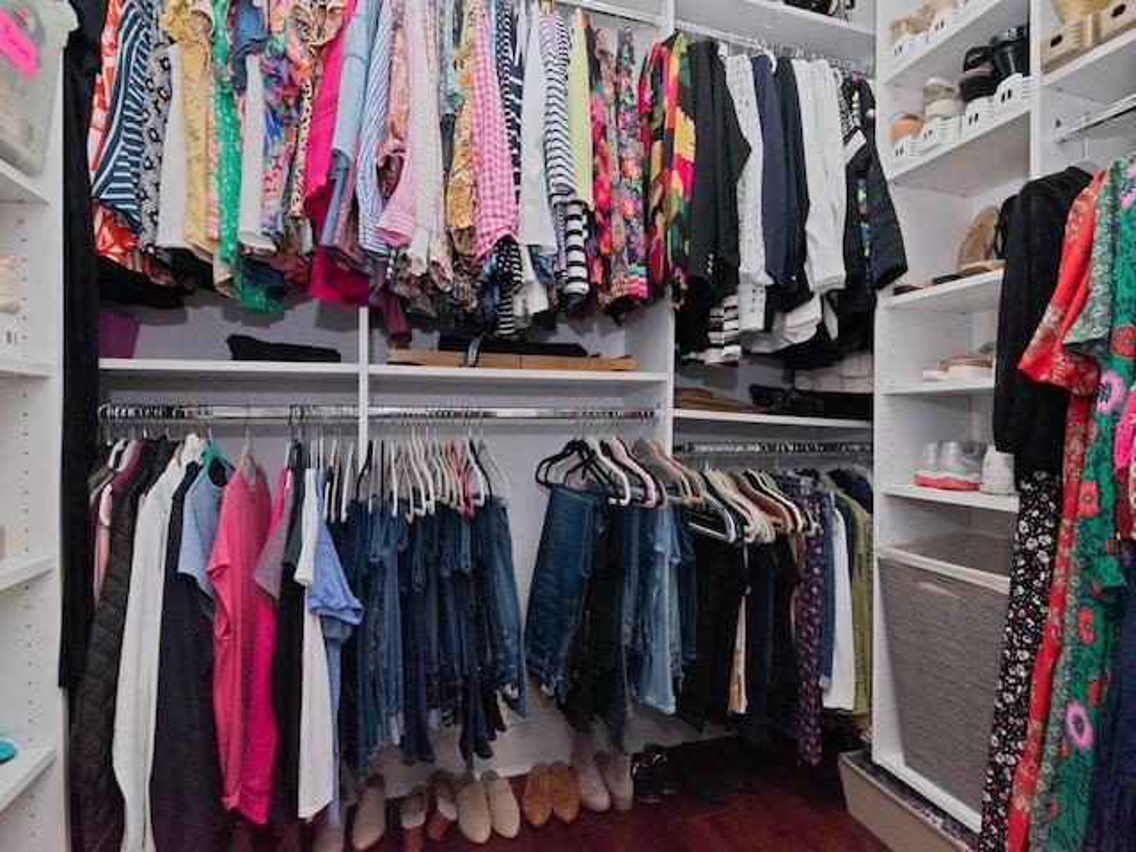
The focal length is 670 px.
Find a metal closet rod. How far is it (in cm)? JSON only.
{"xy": [371, 414], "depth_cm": 147.1}
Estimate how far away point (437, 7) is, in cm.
134.4
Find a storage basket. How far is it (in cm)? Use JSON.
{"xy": [945, 650], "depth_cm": 138.3}
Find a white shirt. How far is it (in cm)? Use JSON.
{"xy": [315, 673], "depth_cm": 120.3}
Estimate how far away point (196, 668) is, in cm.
115.9
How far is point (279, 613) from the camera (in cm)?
120.9
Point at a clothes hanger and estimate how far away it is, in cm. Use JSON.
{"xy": [490, 469], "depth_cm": 170.0}
